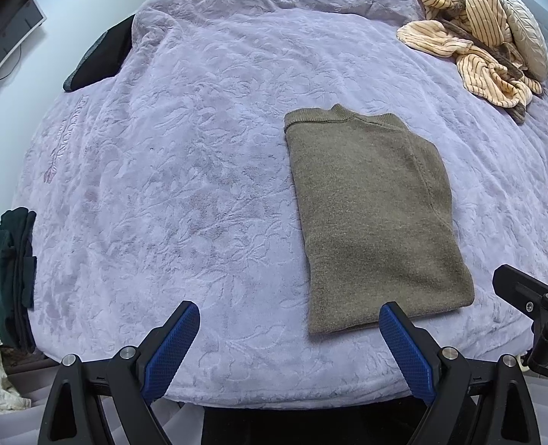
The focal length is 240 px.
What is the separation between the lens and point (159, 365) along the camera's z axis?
6.7 cm

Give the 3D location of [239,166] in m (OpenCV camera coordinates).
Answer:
(-0.046, -0.074, 0.302)

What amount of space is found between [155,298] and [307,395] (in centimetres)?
21.1

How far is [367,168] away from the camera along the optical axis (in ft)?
0.831

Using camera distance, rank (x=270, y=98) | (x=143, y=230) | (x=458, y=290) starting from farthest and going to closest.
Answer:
(x=270, y=98) → (x=143, y=230) → (x=458, y=290)

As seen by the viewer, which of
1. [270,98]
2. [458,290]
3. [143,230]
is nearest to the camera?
[458,290]

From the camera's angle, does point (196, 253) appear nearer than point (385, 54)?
Yes

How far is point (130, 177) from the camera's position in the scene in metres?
0.308

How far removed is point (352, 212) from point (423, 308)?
13.1cm

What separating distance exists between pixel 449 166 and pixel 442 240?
163 mm

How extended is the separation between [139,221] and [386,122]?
0.379m

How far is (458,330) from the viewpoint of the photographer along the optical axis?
0.673ft

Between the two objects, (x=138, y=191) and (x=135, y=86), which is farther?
(x=135, y=86)

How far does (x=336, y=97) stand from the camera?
0.338 meters

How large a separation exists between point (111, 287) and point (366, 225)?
1.056ft

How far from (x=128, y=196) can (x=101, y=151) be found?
0.138 m

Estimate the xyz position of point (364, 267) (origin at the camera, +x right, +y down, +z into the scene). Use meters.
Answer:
(0.088, 0.044, 0.215)

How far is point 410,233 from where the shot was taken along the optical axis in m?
0.227

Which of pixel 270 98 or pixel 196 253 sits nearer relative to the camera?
pixel 196 253

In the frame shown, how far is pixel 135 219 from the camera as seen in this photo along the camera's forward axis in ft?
0.937

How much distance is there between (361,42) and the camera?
397 mm

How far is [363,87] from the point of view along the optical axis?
0.349 metres

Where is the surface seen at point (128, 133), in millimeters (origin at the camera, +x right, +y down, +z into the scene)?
(-255, -159, 334)
